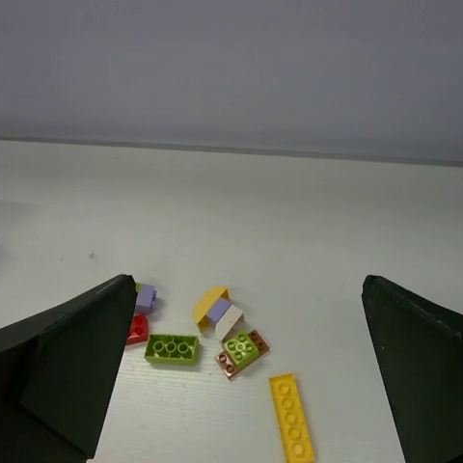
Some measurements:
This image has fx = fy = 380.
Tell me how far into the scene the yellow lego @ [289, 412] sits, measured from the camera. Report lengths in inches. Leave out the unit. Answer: 16.9
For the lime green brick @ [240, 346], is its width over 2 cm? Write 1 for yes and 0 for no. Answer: 1
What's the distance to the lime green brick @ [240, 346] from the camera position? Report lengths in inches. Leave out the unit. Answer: 18.2
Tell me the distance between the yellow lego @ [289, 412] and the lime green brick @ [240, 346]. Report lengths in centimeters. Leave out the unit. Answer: 9.2
